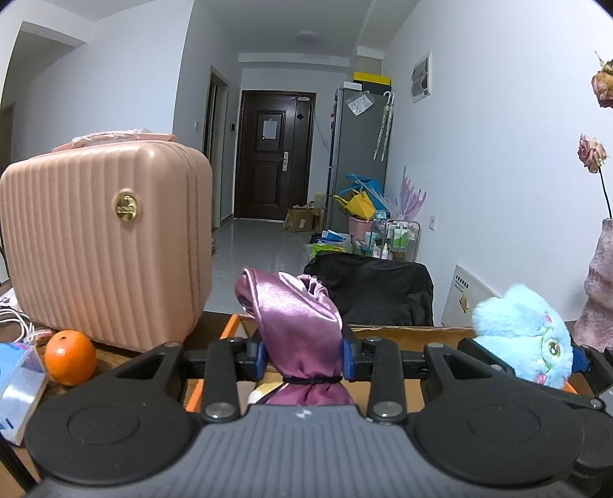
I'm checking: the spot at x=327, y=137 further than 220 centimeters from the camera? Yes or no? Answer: Yes.
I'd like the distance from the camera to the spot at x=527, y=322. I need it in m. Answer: 0.138 meters.
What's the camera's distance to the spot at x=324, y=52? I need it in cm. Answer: Its depth is about 337.7 centimeters.
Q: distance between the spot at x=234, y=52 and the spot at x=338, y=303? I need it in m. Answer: My estimate is 3.955 meters.
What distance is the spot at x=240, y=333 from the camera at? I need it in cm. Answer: Depth: 26.6 centimeters.
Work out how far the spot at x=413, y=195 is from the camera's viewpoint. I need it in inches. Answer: 75.5 inches or so.
